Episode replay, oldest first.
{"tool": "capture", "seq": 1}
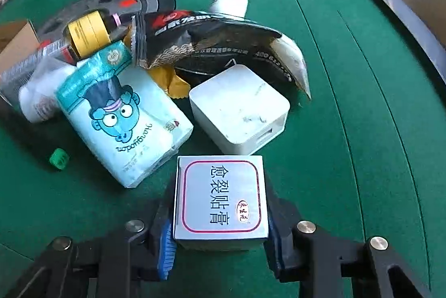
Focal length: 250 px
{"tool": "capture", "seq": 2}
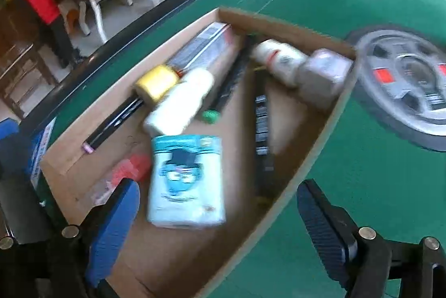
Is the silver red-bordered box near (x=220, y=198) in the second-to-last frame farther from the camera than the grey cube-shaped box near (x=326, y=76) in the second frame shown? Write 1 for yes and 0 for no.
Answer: 0
